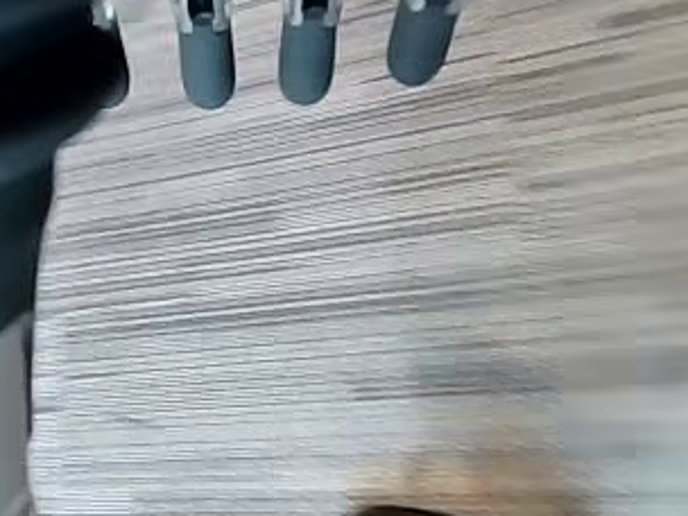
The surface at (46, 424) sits 67.6 cm from the camera.
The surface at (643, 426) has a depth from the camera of 60.6 cm.
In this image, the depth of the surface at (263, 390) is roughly 65.0 cm.
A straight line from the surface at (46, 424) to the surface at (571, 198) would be 52.2 cm long.
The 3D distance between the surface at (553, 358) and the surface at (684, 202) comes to 15.6 cm.
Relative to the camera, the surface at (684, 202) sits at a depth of 63.1 cm.
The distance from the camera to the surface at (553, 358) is 62.2 cm.
